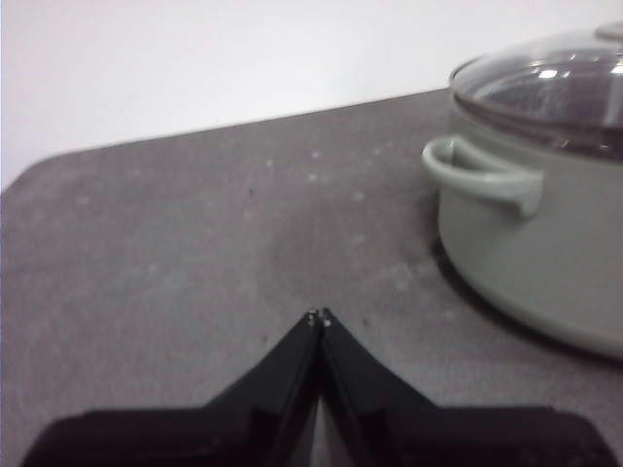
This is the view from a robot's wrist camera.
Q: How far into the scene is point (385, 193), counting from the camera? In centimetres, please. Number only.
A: 47.8
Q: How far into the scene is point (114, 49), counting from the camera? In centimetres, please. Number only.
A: 66.7
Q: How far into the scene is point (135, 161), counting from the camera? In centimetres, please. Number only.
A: 65.3
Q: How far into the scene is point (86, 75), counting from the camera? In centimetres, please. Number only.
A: 67.7
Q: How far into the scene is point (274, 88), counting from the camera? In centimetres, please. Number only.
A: 74.3
